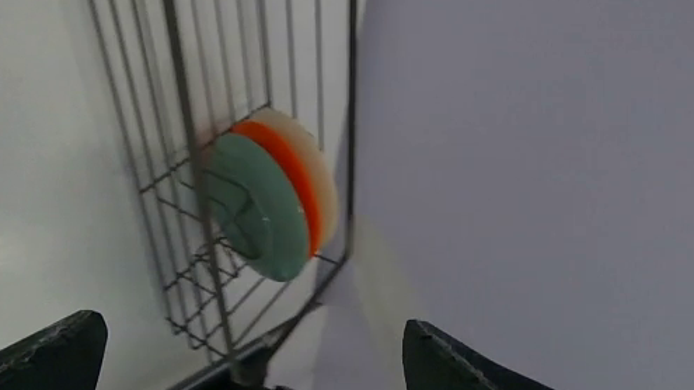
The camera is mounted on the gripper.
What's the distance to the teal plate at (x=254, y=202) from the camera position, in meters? roughly 0.491 meters
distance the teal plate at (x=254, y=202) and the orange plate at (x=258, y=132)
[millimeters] roughly 66 millimeters
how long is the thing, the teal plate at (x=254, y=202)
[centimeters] roughly 14.4 centimeters
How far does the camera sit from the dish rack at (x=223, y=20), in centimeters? roughly 51.9 centimeters
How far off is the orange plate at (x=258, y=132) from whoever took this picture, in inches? roughly 19.8 inches
